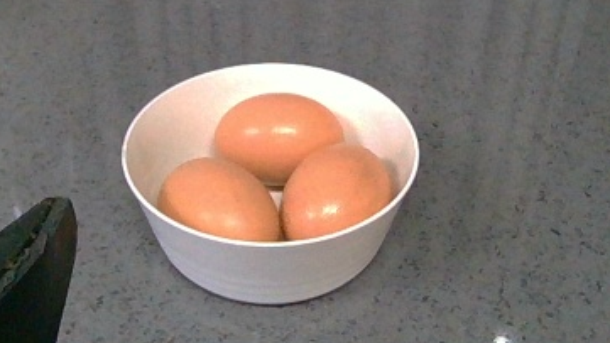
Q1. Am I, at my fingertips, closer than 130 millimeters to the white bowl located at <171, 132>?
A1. no

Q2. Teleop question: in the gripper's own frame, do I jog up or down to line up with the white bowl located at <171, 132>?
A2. down

